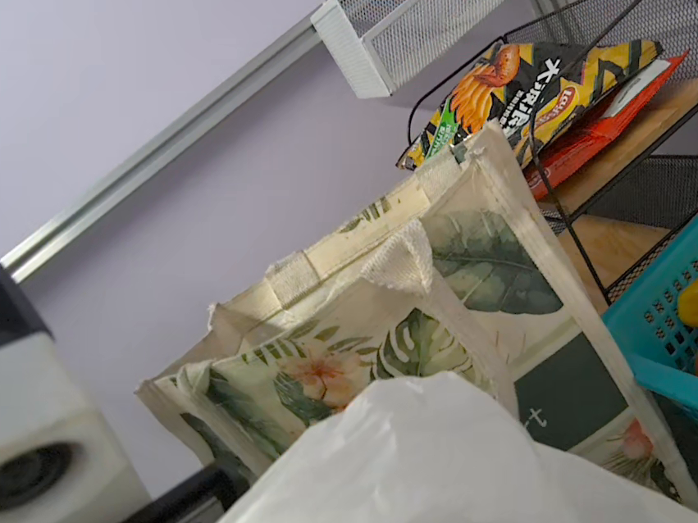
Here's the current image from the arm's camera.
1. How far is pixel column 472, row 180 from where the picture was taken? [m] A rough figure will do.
0.29m
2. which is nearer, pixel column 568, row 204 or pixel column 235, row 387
Pixel column 235, row 387
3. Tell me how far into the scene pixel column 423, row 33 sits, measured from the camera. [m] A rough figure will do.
0.60m
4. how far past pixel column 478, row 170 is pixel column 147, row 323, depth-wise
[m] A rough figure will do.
0.48m
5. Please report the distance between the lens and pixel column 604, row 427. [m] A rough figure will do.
0.31m
